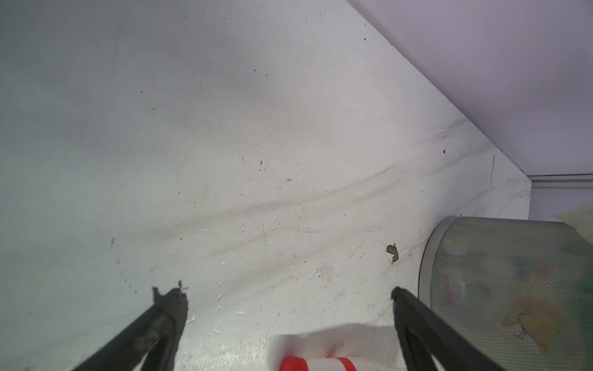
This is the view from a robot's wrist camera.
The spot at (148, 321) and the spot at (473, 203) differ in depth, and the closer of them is the spot at (148, 321).
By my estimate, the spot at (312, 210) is 23 cm from the camera.
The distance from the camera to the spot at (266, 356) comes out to 21 cm.
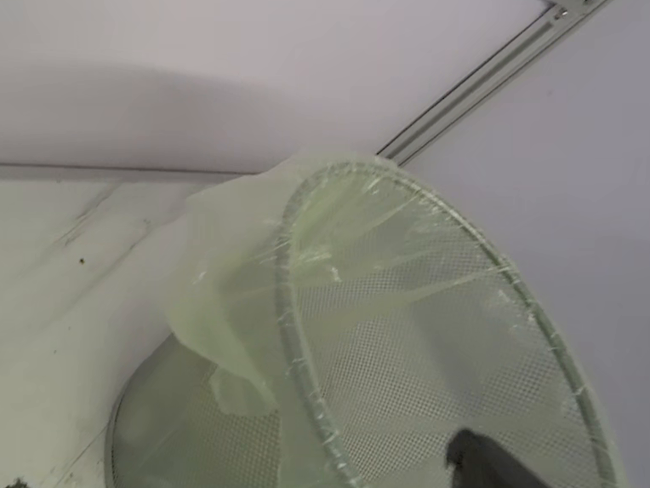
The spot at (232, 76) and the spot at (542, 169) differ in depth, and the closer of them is the spot at (232, 76).
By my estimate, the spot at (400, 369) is 54 cm from the camera.
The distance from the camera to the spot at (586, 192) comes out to 81 cm.
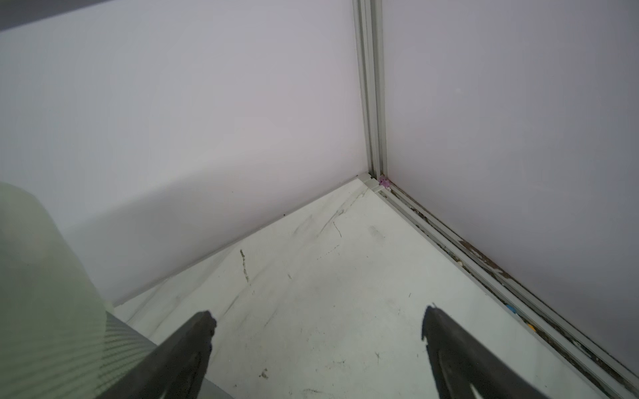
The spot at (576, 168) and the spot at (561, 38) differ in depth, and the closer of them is the spot at (561, 38).
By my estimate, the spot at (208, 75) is 31 cm from the camera.
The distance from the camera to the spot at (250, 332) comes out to 31 cm.
